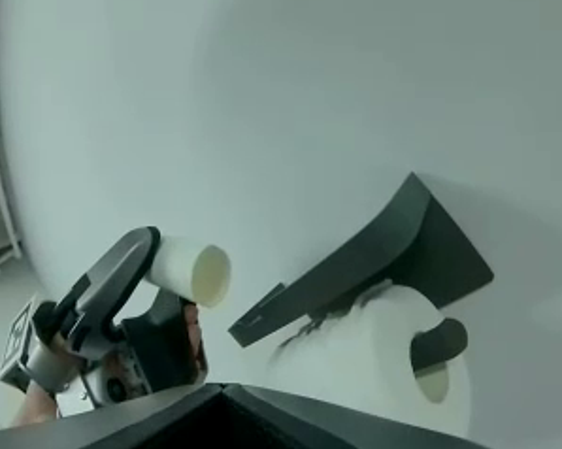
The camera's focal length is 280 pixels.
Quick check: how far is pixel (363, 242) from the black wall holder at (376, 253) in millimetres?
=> 8 mm
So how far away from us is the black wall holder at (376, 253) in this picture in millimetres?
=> 133 mm
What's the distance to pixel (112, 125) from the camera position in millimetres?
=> 377 mm
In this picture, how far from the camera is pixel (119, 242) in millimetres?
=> 187 mm
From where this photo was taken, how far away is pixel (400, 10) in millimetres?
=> 158 mm
